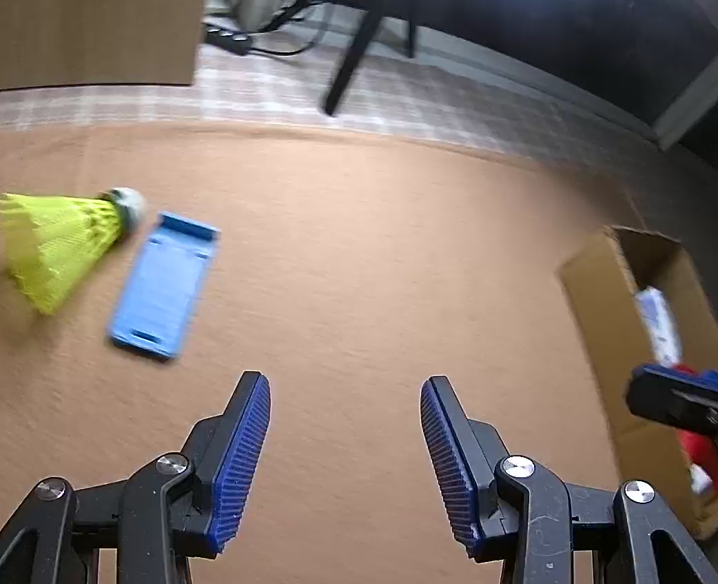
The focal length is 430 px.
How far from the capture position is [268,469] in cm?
19.1

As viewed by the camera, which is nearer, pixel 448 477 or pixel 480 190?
pixel 448 477

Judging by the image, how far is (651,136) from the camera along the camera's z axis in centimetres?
74.4

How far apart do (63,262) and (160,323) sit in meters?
0.059

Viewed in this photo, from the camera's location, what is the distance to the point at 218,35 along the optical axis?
1.068 ft

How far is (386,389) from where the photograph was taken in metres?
0.236

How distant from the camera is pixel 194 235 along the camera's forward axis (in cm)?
23.3

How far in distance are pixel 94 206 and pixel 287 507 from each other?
7.06 inches

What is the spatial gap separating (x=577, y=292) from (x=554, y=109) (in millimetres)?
368

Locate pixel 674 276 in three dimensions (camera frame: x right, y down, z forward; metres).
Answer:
(0.336, -0.012, 0.360)

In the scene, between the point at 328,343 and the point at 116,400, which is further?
the point at 328,343

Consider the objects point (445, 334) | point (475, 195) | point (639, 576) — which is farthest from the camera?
point (475, 195)

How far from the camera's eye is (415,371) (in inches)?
9.77

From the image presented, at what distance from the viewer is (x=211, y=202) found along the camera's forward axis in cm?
24.9

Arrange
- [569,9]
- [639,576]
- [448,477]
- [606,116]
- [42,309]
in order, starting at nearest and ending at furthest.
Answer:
[639,576] < [448,477] < [42,309] < [569,9] < [606,116]

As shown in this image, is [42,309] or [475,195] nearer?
[42,309]

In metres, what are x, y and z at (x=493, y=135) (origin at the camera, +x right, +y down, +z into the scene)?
(0.146, -0.167, 0.421)

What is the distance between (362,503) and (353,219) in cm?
18.0

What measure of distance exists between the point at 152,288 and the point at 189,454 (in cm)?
14.7

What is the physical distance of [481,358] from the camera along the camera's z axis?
0.271 m

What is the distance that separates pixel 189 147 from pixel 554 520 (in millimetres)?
286

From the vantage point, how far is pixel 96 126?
23.8 centimetres

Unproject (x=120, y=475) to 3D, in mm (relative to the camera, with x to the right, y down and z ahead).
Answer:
(-110, 87, 162)
